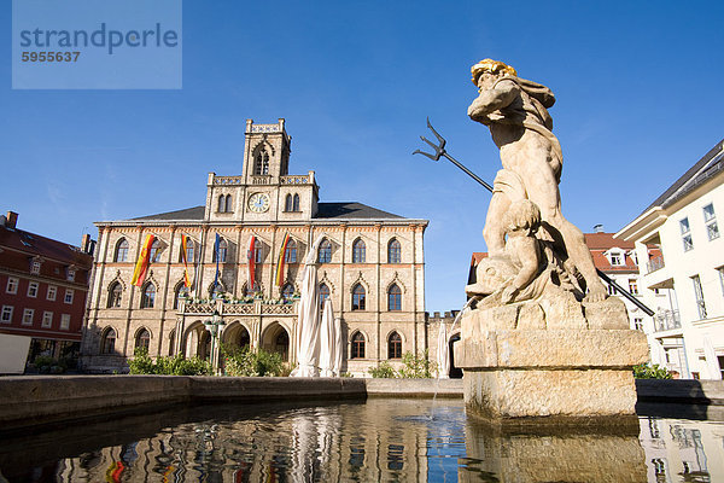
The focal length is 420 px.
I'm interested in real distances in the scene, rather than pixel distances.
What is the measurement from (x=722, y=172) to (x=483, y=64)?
14.0m

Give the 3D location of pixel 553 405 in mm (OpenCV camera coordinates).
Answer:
(1434, 1226, 3145)

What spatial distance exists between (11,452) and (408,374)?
15.9 m

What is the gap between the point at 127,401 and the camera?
4477 millimetres

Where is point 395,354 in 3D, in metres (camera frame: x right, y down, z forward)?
(2.23, 7.59, 28.22)

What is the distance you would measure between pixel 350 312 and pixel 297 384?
2156 cm

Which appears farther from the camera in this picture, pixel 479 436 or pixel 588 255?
pixel 588 255

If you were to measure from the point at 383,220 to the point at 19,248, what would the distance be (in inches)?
1240

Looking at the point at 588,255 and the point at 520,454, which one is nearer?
the point at 520,454

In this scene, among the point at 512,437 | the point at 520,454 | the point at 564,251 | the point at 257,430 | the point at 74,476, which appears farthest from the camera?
the point at 564,251

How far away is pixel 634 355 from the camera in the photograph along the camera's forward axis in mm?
3174

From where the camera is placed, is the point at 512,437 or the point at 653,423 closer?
the point at 512,437

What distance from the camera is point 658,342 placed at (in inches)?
888

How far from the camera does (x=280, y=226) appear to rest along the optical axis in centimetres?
3067

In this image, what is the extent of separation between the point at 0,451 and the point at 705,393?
800 cm

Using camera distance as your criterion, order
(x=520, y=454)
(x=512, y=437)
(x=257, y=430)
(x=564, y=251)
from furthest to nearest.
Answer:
(x=564, y=251), (x=257, y=430), (x=512, y=437), (x=520, y=454)

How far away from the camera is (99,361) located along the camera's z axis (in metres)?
28.8

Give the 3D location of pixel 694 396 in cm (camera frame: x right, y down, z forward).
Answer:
(482, 225, 608)

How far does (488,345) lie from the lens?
3271mm

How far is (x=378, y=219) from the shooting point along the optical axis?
30.3 meters

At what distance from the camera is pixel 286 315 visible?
26750 millimetres

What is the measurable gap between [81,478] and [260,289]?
92.6 feet

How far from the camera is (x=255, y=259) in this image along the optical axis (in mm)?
30109
